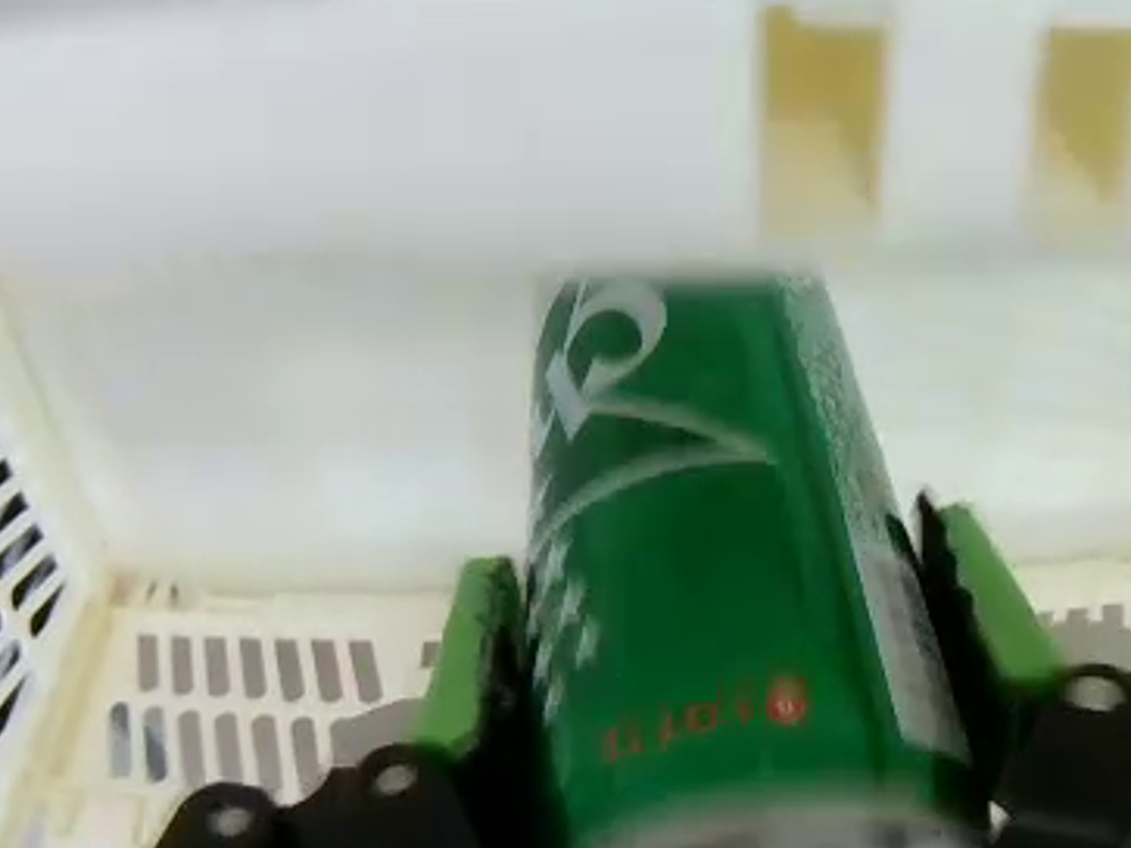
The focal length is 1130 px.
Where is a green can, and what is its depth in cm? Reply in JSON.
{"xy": [761, 784], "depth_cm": 9.3}
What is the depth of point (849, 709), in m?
0.100
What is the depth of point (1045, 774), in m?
0.089
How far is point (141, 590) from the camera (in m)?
0.316
